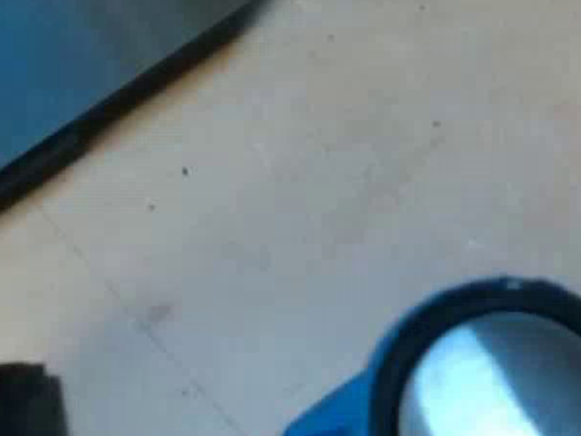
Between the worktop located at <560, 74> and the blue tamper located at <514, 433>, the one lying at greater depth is the worktop.
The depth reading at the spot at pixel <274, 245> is 6.8 inches.
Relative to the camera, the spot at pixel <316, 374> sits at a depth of 6.5 inches.
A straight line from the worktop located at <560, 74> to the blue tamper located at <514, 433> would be 4.2 inches long.
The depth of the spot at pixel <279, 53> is 7.4 inches.
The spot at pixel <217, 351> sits 6.5 inches from the camera.
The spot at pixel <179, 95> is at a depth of 7.3 inches.
